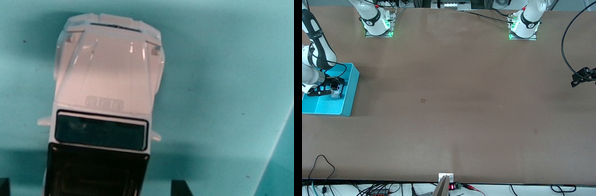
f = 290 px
What planar move lines the claw up with the jeep @ (103, 149), no forward motion? Round it.

Right by 1 cm and up by 4 cm

How far does the camera sit from the jeep @ (103, 149)? Round it.

12 cm

